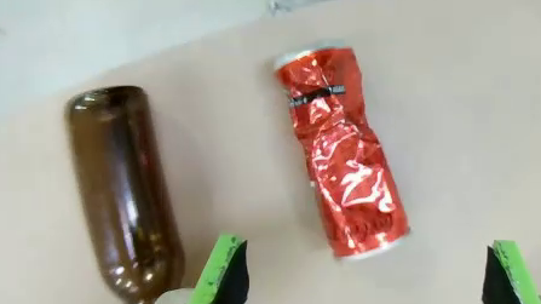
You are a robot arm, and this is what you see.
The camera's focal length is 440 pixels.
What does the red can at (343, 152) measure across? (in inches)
Approximately 1.7 inches
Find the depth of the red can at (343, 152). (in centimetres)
Approximately 24.4 centimetres
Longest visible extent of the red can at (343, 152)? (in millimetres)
Approximately 119 millimetres
